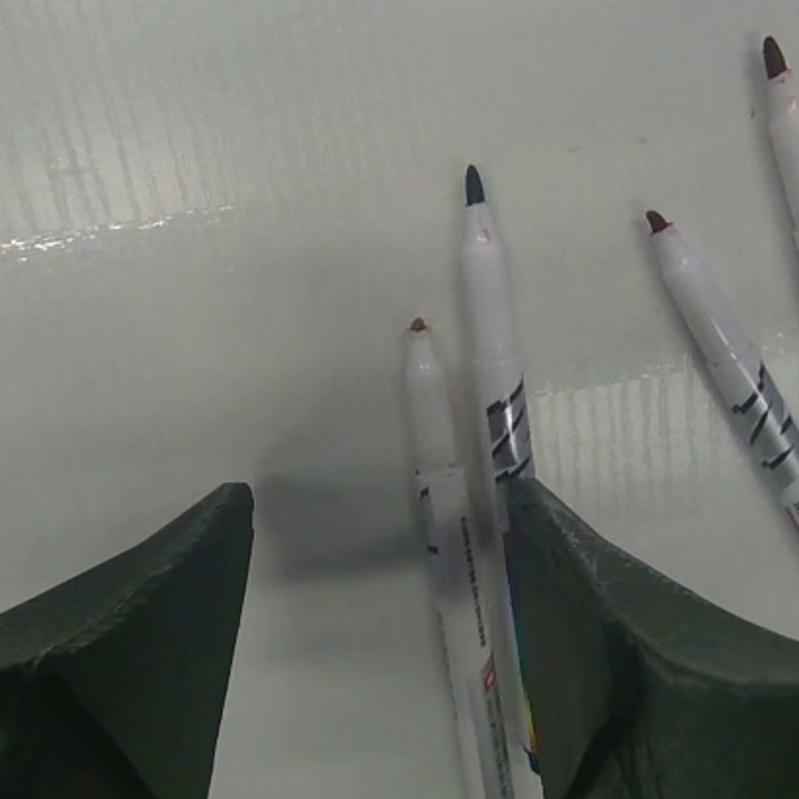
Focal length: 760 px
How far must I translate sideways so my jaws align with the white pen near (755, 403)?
For the white pen near (755, 403): 7.5 cm to the right.
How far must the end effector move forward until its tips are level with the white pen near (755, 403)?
About 1.5 cm.
